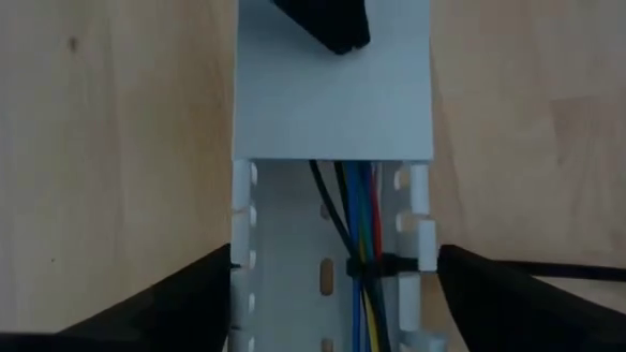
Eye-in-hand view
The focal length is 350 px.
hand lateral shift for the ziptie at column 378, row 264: Right 1.1 centimeters
